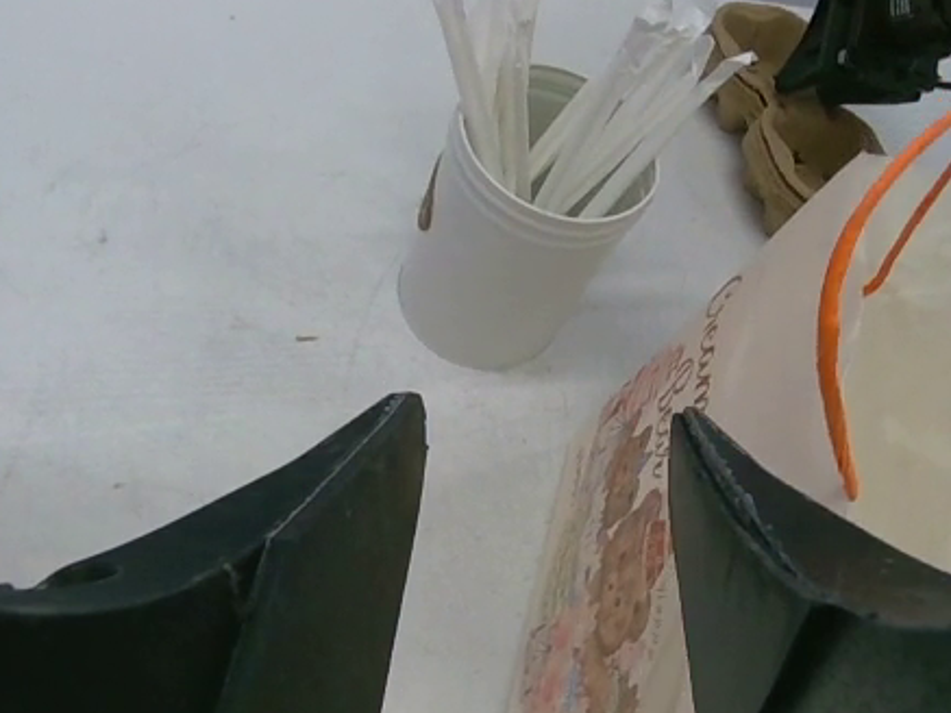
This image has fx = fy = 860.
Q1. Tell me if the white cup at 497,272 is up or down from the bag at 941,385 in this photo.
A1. up

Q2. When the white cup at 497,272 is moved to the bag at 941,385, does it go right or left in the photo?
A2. right

